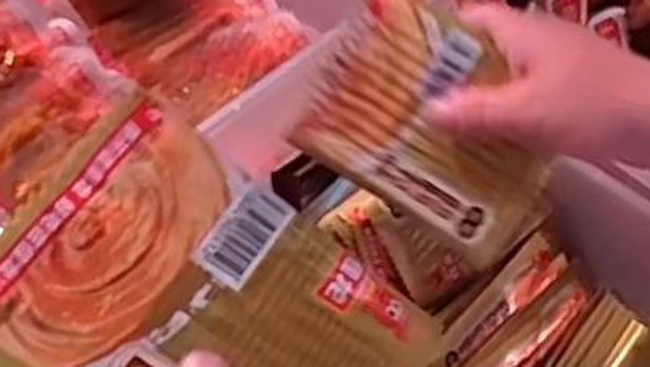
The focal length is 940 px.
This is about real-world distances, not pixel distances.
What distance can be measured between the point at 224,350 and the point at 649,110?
20.4cm

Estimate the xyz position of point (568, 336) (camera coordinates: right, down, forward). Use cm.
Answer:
(14.6, 9.2, 55.5)

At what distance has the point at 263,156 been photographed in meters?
0.553

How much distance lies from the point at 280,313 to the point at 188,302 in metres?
0.025

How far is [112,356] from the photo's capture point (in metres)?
0.250

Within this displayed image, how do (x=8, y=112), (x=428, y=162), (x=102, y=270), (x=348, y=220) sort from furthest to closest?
(x=8, y=112), (x=348, y=220), (x=428, y=162), (x=102, y=270)

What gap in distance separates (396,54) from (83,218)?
19.7 centimetres

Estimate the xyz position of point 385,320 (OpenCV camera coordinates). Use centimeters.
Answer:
(1.7, 3.9, 27.2)

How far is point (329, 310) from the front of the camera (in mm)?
268

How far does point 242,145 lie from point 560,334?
21.9 cm

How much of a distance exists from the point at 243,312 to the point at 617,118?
0.620 ft

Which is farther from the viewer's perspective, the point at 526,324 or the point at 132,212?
the point at 526,324

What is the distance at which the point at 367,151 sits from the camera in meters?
0.435

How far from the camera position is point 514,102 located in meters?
0.393

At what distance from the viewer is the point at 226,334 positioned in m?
0.259

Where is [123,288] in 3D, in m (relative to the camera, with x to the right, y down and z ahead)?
(-0.052, 0.027, 0.256)

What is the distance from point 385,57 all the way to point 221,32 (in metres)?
0.258

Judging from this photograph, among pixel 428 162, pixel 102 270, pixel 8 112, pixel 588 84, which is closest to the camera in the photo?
pixel 102 270

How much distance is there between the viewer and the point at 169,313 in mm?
257

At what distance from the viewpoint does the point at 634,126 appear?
371 mm

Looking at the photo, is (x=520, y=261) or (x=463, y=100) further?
(x=520, y=261)

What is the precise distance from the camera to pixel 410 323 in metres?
0.275

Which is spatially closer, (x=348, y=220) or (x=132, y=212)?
(x=132, y=212)
